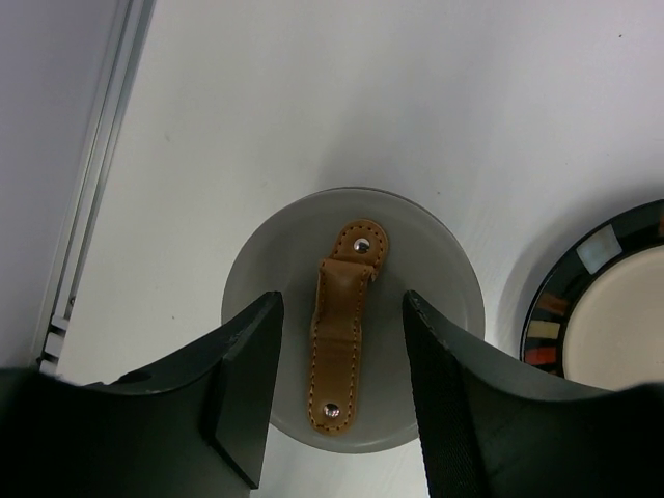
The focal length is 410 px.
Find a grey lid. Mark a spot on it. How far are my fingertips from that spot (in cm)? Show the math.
Where the fingertips would meet: pixel (339, 301), depth ≈ 14.9 cm
Grey lid: pixel (282, 254), depth ≈ 16.7 cm
Ahead = object depth − fingertip depth = 16.7 − 14.9 = 1.8 cm
Right of the fingertips ≈ -2.3 cm
Down from the fingertips ≈ -1.7 cm
Total distance = √(ahead² + right² + down²) = √(1.8² + (-2.3)² + (-1.7)²) = 3.4 cm
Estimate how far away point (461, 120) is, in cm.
29.7
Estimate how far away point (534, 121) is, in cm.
28.9
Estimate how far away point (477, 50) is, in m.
0.292
